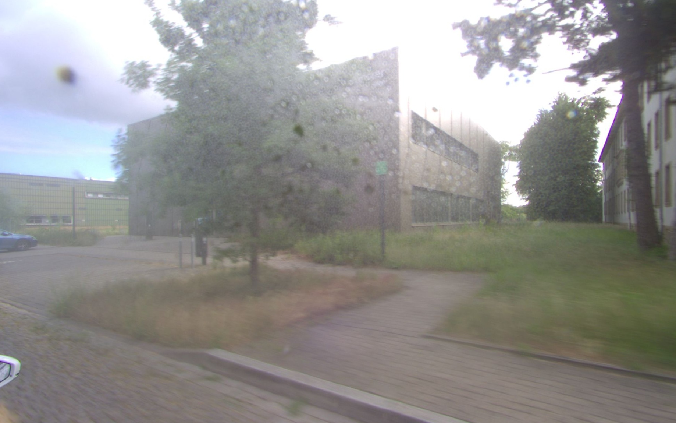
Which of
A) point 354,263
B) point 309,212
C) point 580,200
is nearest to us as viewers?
point 309,212

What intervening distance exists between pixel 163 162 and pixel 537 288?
22.4ft

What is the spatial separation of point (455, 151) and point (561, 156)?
77.8 ft

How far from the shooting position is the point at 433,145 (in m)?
23.6

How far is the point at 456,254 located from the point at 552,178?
39701 mm

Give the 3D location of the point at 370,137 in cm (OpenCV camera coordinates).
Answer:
(71, -152, 777)

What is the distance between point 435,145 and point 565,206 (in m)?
27.3

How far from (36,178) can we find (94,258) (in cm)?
7490

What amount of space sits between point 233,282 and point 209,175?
2.40 metres

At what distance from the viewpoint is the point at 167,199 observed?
20.0 ft

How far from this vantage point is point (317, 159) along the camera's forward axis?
18.6ft

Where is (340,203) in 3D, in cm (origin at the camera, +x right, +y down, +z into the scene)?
(6, -17, 833)

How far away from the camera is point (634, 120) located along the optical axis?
1128 cm

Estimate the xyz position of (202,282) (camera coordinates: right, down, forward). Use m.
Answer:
(-3.26, 1.63, 8.65)

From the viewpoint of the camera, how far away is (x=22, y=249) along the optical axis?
20.1 metres

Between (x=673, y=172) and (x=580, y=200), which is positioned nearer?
(x=673, y=172)

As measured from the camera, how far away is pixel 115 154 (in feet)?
19.4

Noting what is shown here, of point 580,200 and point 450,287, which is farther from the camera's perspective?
point 580,200

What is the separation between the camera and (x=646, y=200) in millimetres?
11015

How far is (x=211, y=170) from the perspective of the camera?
771 centimetres

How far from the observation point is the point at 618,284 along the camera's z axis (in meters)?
5.98

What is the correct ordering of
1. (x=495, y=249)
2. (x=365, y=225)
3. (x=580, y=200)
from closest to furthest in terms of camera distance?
(x=495, y=249), (x=365, y=225), (x=580, y=200)

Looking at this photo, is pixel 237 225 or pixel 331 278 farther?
pixel 331 278
